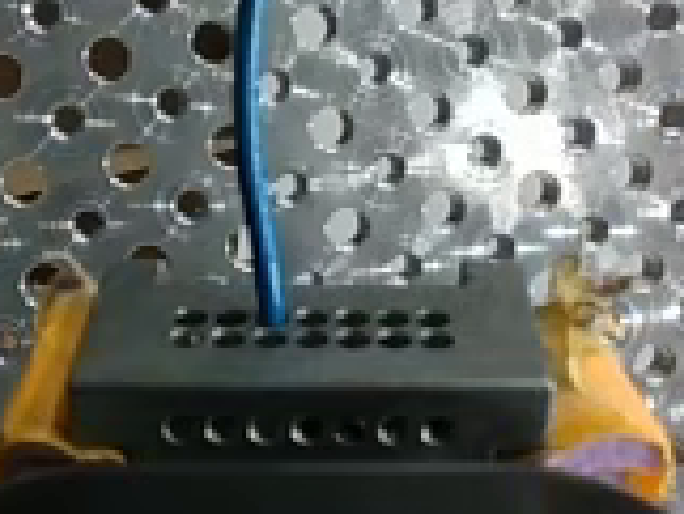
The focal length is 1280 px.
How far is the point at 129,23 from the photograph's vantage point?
0.824ft

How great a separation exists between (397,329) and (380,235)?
0.153 m

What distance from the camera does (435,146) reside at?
0.878ft

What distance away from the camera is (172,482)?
8.7 centimetres

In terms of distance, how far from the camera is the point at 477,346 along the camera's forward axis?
11.4 centimetres

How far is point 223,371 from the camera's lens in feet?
0.361

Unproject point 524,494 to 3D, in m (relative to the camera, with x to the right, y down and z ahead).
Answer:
(0.012, 0.016, 0.087)

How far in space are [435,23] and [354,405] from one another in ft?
0.547

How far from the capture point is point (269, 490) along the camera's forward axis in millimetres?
87

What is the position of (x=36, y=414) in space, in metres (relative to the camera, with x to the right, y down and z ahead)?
(-0.027, 0.014, 0.111)

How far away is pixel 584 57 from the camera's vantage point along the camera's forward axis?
0.271m

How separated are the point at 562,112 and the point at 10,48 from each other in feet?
0.374

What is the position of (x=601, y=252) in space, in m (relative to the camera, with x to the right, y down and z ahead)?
(0.056, -0.001, 0.278)

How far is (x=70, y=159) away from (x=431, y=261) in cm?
7.8

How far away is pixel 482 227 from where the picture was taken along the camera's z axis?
0.272 meters

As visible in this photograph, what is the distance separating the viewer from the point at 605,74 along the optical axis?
27.2cm

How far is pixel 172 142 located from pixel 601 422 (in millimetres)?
159
